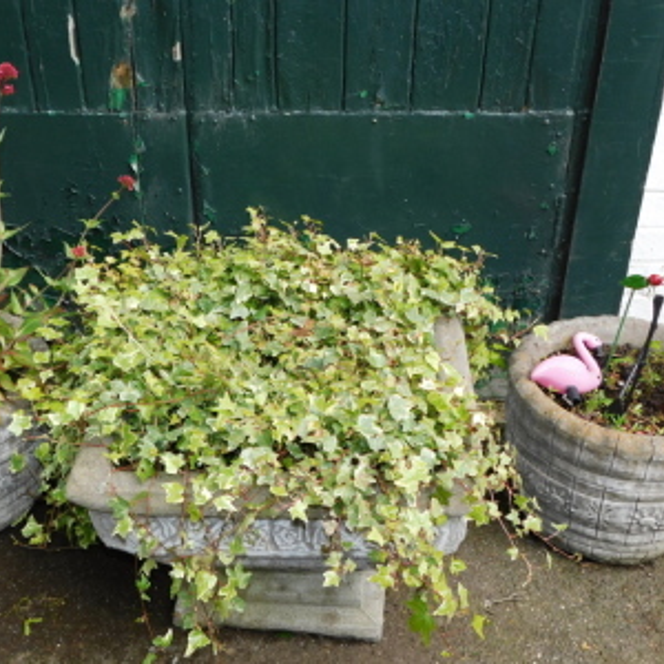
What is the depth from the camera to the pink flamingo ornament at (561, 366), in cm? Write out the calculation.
Edges: (530, 374), (602, 374)
Real size parallel to the image plane ≈ 21.9 cm
Apparent size = 602 − 530 = 72 px
Focal length ≈ 820 px
Distance = focal length × real size ÷ apparent size = 820 × 21.9 ÷ 72 = 249.4 cm
